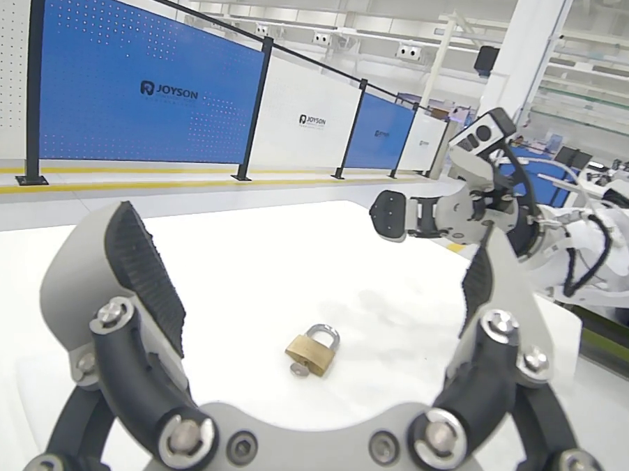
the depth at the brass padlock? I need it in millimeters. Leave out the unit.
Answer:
343
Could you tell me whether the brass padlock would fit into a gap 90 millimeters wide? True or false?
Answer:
True.
